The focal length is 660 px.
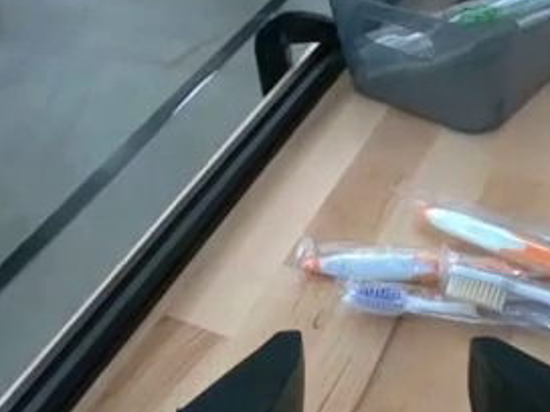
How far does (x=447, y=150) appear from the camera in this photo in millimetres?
415

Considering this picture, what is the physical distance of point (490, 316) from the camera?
1.014ft

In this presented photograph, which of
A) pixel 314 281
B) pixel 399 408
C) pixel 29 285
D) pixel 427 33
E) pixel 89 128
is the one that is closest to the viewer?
pixel 399 408

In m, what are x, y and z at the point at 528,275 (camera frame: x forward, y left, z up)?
(0.320, -0.128, -0.035)

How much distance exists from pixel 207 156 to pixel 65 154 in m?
0.473

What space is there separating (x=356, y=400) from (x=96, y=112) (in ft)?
6.773

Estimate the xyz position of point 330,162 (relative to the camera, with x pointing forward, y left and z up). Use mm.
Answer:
(429, -37, 28)

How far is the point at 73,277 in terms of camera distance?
5.445 feet

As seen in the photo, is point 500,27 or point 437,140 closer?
point 500,27

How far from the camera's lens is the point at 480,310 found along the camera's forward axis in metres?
0.311

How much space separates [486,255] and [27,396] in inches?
9.55

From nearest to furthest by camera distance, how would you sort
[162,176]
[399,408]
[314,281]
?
[399,408]
[314,281]
[162,176]

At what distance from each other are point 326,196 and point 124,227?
1.427 meters

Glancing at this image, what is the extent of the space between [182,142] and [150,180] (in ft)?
0.594

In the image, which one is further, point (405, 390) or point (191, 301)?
point (191, 301)

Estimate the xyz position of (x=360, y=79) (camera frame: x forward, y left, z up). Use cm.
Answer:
(46.4, -6.2, 8.8)

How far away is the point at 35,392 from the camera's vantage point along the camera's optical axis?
0.322 metres

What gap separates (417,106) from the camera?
438 millimetres

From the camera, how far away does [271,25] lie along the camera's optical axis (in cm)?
51.3

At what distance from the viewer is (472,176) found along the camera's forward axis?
1.289 ft

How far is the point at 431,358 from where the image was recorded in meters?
0.305

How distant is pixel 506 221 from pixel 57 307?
1410 mm

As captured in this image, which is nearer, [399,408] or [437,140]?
[399,408]
